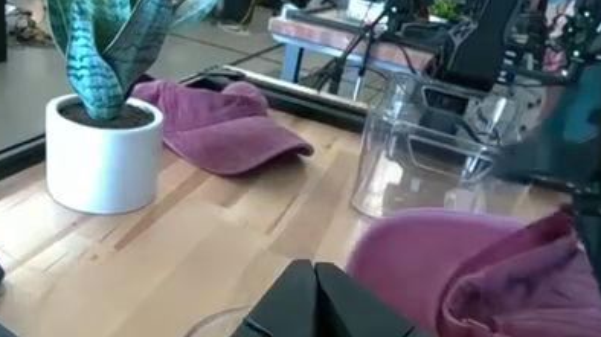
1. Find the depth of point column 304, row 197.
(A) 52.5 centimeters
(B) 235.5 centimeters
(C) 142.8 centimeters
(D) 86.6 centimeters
A
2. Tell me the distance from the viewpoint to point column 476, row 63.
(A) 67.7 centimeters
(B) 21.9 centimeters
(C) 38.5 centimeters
A
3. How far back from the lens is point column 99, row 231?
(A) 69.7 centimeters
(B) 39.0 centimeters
B
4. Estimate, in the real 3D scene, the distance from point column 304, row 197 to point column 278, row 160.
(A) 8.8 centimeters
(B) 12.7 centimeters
A
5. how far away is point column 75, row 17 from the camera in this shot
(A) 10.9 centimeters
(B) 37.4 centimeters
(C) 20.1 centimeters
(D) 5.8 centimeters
B
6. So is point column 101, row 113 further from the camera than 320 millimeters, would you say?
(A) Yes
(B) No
A
